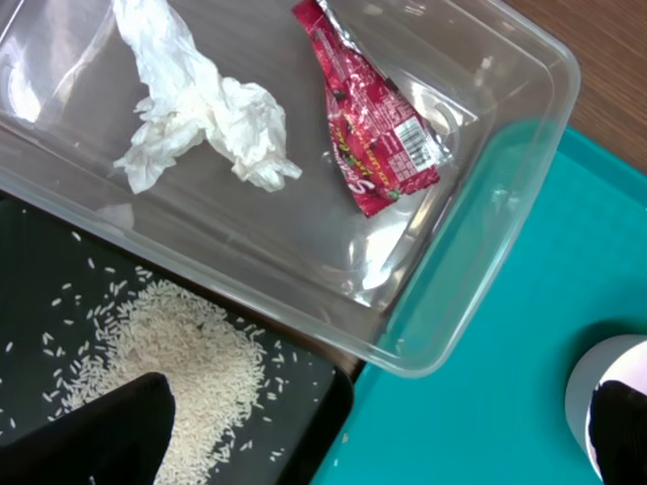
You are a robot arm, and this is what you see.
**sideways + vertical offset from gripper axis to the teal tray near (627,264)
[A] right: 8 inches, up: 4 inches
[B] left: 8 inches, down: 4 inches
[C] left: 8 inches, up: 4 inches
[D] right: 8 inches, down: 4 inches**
D

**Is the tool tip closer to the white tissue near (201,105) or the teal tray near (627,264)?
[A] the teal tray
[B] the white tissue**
B

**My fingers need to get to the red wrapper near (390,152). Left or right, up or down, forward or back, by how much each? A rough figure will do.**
right: 0 inches, up: 0 inches, forward: 8 inches

